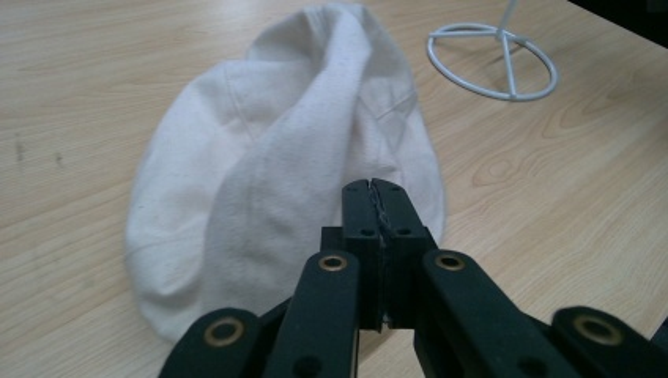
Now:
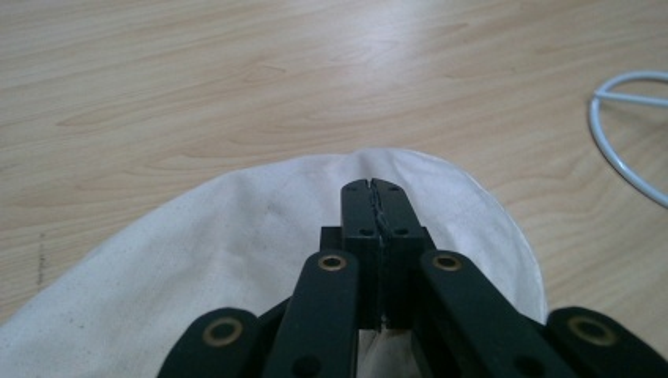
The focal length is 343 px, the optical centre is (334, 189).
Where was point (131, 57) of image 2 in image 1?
[78, 28]
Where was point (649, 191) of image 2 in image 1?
[464, 83]
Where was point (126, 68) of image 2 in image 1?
[75, 35]
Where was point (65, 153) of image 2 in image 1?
[29, 87]
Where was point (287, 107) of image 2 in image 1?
[209, 53]
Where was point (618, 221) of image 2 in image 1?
[445, 101]
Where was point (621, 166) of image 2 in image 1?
[448, 73]
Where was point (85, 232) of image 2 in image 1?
[54, 130]
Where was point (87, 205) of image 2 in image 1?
[53, 115]
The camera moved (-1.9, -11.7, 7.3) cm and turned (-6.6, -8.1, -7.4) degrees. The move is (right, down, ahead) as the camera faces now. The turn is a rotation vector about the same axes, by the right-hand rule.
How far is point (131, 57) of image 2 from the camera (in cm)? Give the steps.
Match in image 1: (78, 28)
Lens distortion: small
Without the rotation = (78, 28) rotated by (6.6, 8.1, 7.4) degrees = (157, -35)
Disparity in y = -35 - 57 = -92 px
Pixels from centre = -35 - 189 = -224 px
Depth = (focal length * move down - pixels from centre * move ahead) / disparity = (343 * (-11.7) - (-224) * 7.3) / (-92) = (-4013.1 - (-1635.2)) / (-92) = -2377.9 / (-92) = 25.8 cm
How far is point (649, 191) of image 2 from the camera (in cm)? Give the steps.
Match in image 1: (464, 83)
Lens distortion: small
Without the rotation = (464, 83) rotated by (6.6, 8.1, 7.4) degrees = (547, 52)
Disparity in y = 52 - 191 = -139 px
Pixels from centre = 52 - 189 = -137 px
Depth = (focal length * move down - pixels from centre * move ahead) / disparity = (343 * (-11.7) - (-137) * 7.3) / (-139) = (-4013.1 - (-1000.1)) / (-139) = -3013 / (-139) = 21.7 cm
